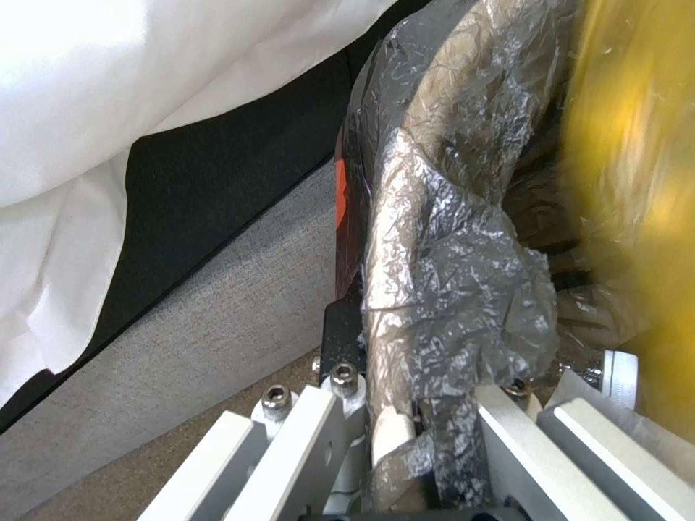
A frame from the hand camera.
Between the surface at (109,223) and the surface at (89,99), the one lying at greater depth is the surface at (109,223).
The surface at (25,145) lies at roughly 10.0 cm from the camera.
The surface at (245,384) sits 35.8 cm from the camera.
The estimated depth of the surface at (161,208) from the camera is 20.5 cm.
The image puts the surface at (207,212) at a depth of 22.7 cm.
